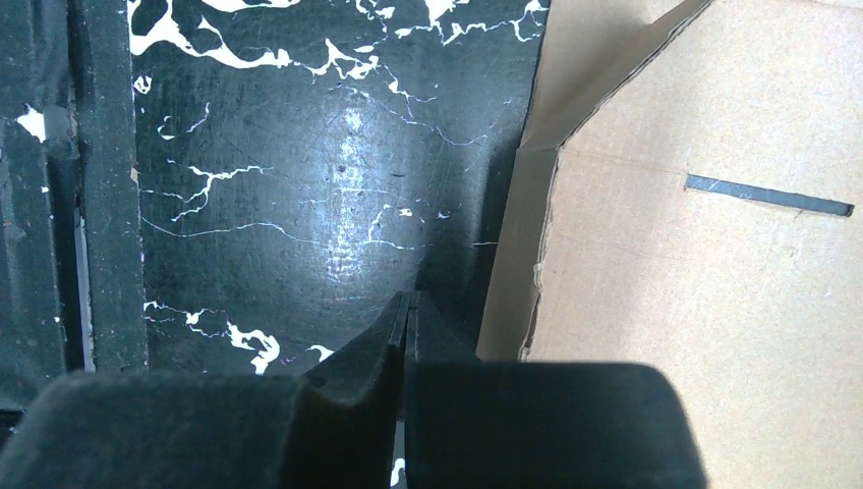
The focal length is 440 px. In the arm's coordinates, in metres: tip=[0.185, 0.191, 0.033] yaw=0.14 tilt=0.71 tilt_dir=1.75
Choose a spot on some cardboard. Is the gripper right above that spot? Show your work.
Cardboard: pixel (681, 279)
Spot straight below the gripper: (413, 286)
Error right in the picture ≈ 0.100 m
Error up in the picture ≈ 0.003 m
Picture right, in the arm's axes = (cos(yaw), sin(yaw)) = (cos(0.14), sin(0.14)) = (0.990, 0.140)
Picture up, in the arm's axes = (-sin(yaw), cos(yaw)) = (-0.140, 0.990)
Move = error right · picture right + error up · picture up = 0.100 · (0.990, 0.140) + 0.003 · (-0.140, 0.990) = (0.099, 0.017) m
Target = tip + move = (0.185, 0.191) + (0.099, 0.017) = (0.284, 0.208) m
Length of the move = √(0.099² + 0.017²) = 0.100 m
Lined up (within 0.02 m)? 0.100 ≥ 0.02, so no
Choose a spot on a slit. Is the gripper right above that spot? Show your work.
Slit: pixel (741, 191)
Spot straight below the gripper: (413, 286)
Error right in the picture ≈ 0.118 m
Error up in the picture ≈ 0.036 m
Picture right, in the arm's axes = (cos(yaw), sin(yaw)) = (cos(0.14), sin(0.14)) = (0.990, 0.140)
Picture up, in the arm's axes = (-sin(yaw), cos(yaw)) = (-0.140, 0.990)
Move = error right · picture right + error up · picture up = 0.118 · (0.990, 0.140) + 0.036 · (-0.140, 0.990) = (0.112, 0.052) m
Target = tip + move = (0.185, 0.191) + (0.112, 0.052) = (0.297, 0.243) m
Length of the move = √(0.112² + 0.052²) = 0.123 m
Lined up (within 0.02 m)? 0.123 ≥ 0.02, so no
